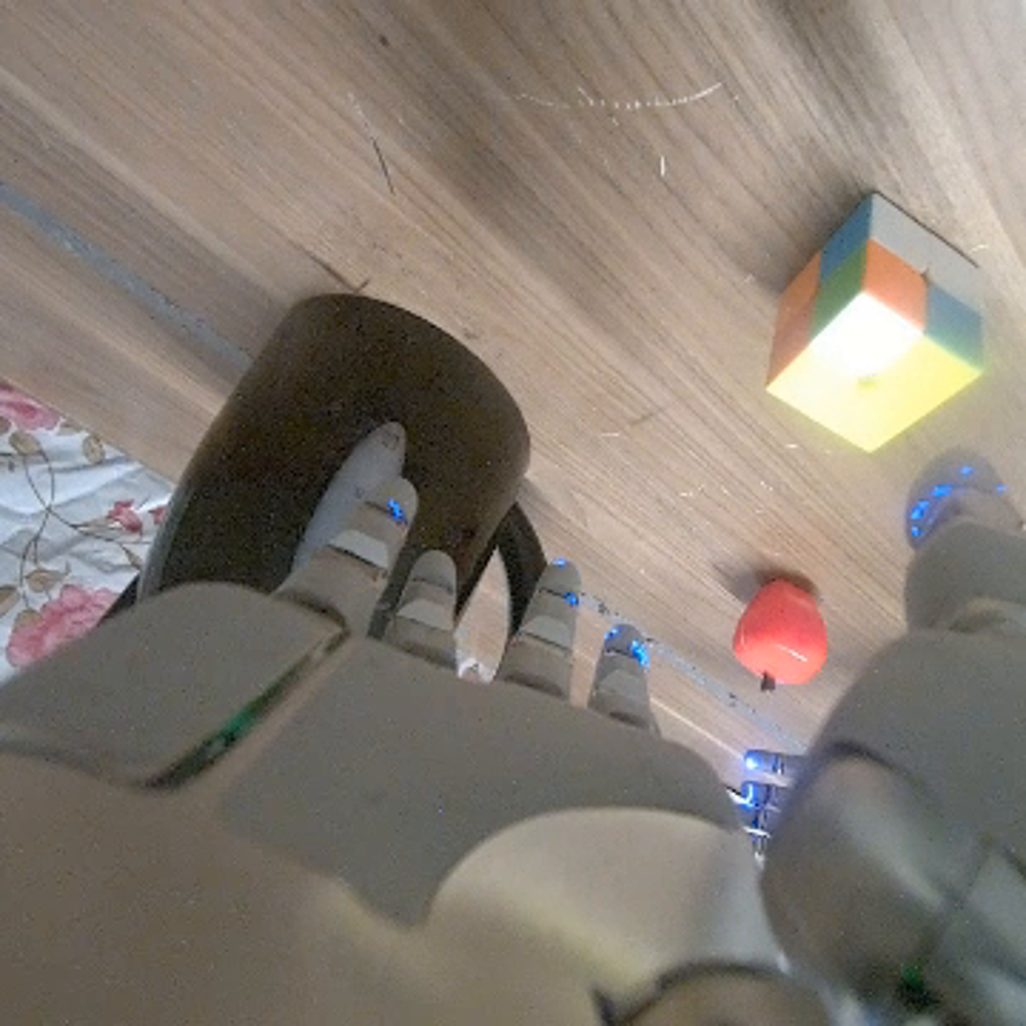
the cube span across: 2.6 inches.
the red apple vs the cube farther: The red apple.
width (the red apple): 2.1 inches.
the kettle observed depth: 11.0 inches.
